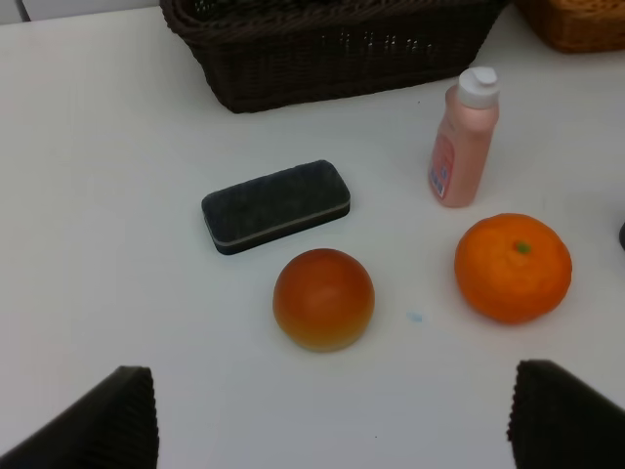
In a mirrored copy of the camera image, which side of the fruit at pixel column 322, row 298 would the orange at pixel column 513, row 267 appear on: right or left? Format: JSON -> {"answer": "left"}
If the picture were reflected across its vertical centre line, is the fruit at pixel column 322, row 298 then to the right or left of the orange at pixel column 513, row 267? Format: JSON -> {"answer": "right"}
